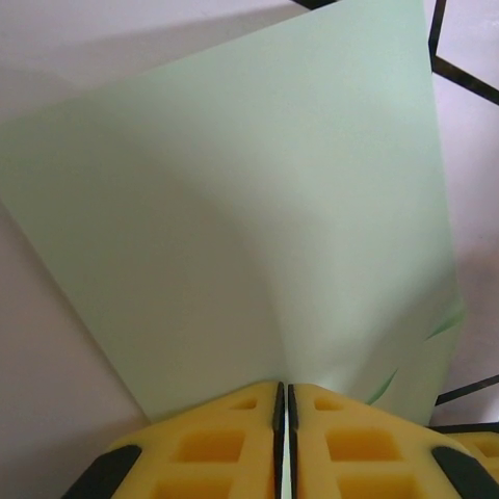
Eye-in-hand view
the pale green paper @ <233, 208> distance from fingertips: 4.7 centimeters
